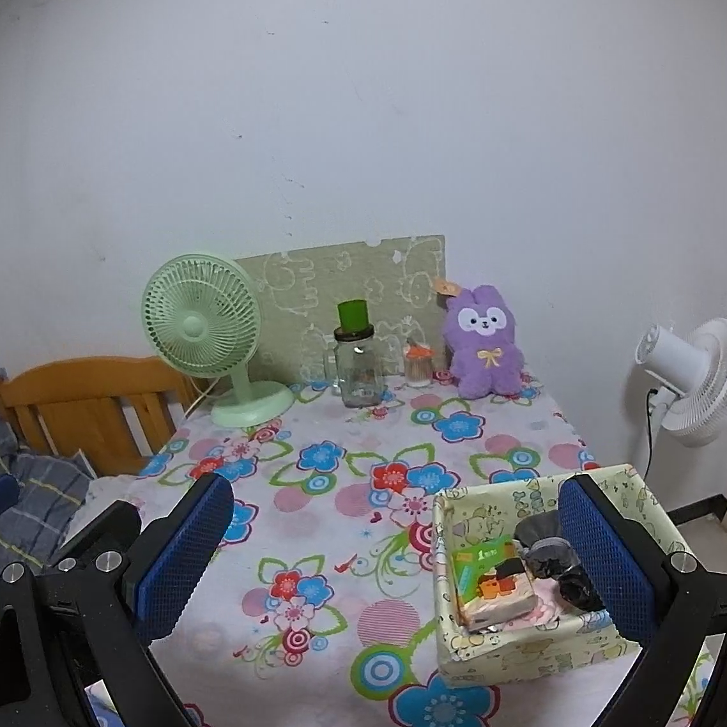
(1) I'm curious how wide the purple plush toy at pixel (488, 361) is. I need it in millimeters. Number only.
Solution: 120
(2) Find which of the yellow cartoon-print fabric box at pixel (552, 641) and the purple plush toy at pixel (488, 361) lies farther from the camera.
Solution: purple plush toy
